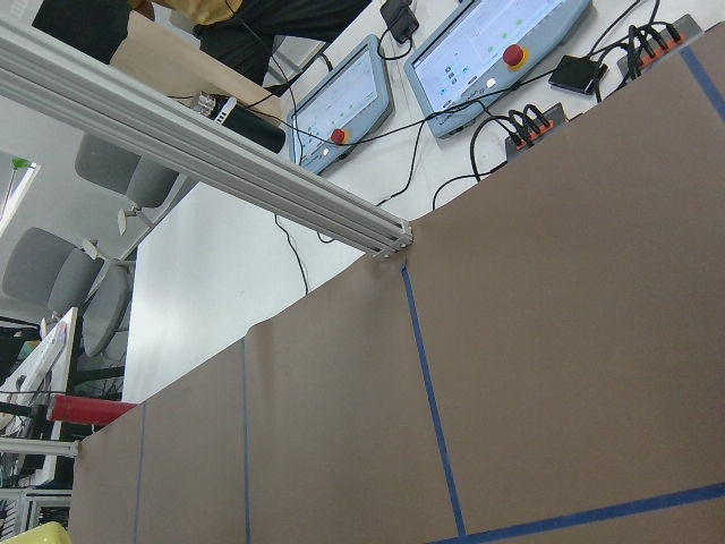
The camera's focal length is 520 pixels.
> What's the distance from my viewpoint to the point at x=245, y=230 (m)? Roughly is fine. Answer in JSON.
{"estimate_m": 1.31}
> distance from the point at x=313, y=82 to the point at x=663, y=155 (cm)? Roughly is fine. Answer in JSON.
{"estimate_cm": 89}
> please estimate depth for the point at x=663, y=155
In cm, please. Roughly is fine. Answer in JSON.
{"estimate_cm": 52}
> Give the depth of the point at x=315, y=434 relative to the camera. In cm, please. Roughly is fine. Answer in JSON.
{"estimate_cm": 77}
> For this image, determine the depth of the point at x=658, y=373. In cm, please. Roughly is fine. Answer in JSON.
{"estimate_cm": 47}
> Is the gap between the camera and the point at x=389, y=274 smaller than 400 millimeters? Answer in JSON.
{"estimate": false}
